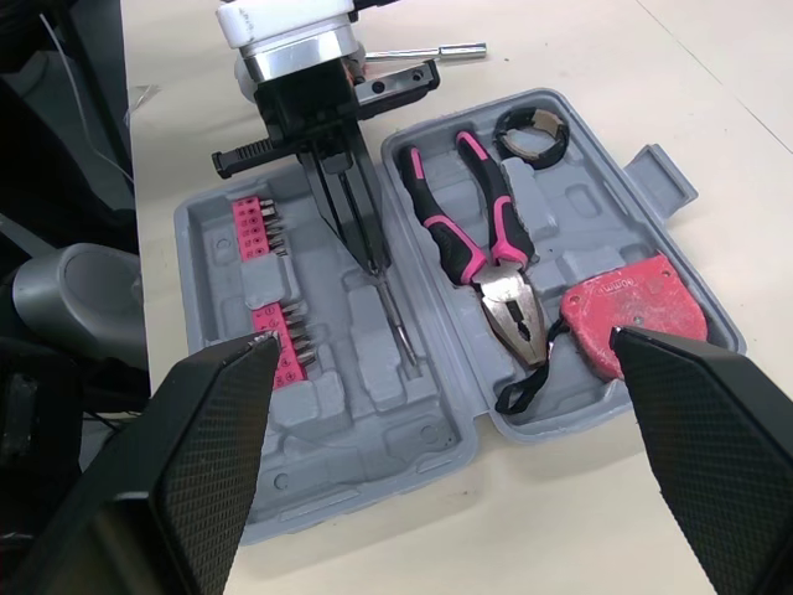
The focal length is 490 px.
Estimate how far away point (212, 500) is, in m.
0.068
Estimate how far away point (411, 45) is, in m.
0.373
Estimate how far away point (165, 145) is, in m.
0.349
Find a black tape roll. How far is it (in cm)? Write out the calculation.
Pixel: (535, 118)
Edge pixels: (496, 124), (566, 148)
Size in pixels = sqrt((566 - 496)**2 + (148 - 124)**2) = 74 px
Actual size ~ 4.5 cm
Depth = focal length * actual size / size in pixels = 490 * 4.5 / 74 = 29.8 cm
